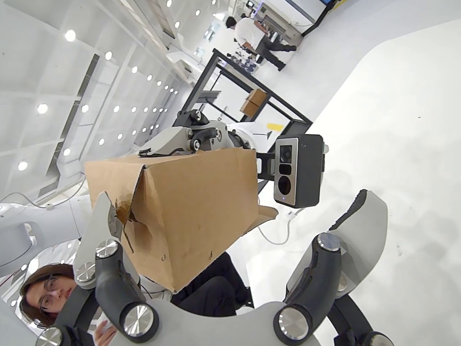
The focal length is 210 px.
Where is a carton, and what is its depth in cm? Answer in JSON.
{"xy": [189, 216], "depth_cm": 13.0}
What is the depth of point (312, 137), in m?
0.183
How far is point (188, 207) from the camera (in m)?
0.129
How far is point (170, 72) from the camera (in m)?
5.608
